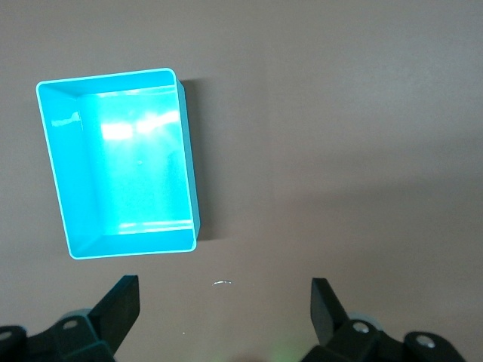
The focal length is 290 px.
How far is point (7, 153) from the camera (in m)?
0.611
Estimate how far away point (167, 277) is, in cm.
65.3
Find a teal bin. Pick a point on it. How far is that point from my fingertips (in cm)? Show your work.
Where the fingertips would meet: pixel (225, 294), depth ≈ 16.4 cm
Teal bin: pixel (116, 130), depth ≈ 59.6 cm
Forward = object depth − fingertip depth = 59.6 − 16.4 = 43.2 cm
Right of the fingertips ≈ -25.0 cm
Down from the fingertips ≈ -17.3 cm
Distance = √(forward² + right² + down²) = √(43.2² + (-25.0)² + (-17.3)²) = 52.8 cm
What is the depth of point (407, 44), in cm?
54.9
